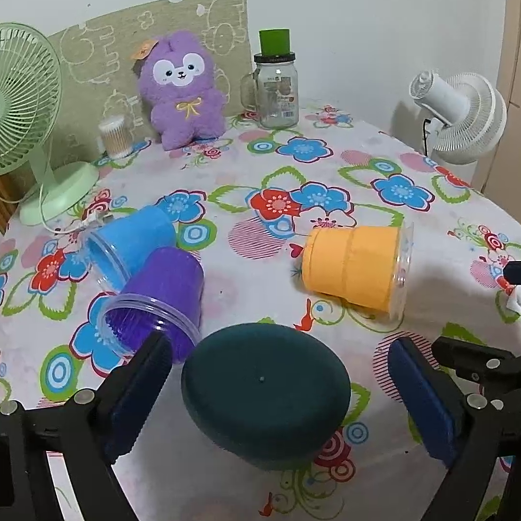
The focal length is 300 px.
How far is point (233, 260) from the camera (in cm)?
28.8
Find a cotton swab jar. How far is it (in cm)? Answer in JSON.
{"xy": [115, 137], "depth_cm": 46.4}
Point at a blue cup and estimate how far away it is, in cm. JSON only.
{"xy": [132, 243], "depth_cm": 23.5}
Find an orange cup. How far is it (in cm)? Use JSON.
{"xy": [355, 268], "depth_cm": 20.7}
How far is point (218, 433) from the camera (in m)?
0.087
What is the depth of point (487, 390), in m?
0.099
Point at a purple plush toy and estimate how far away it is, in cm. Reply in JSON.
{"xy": [181, 91], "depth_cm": 43.1}
